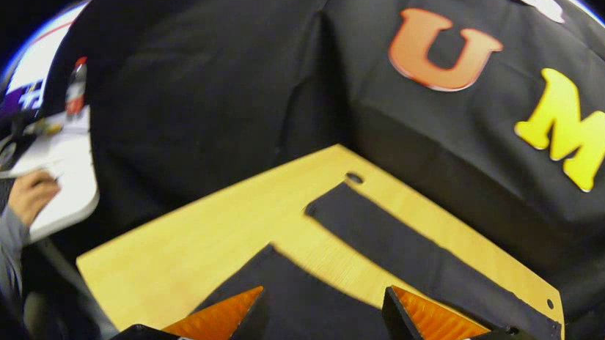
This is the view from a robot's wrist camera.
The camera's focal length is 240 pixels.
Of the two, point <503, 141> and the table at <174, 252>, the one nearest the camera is the table at <174, 252>.
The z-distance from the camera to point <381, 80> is 0.648 m.
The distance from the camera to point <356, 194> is 0.483 m.
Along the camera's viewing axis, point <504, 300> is 0.270 m out.
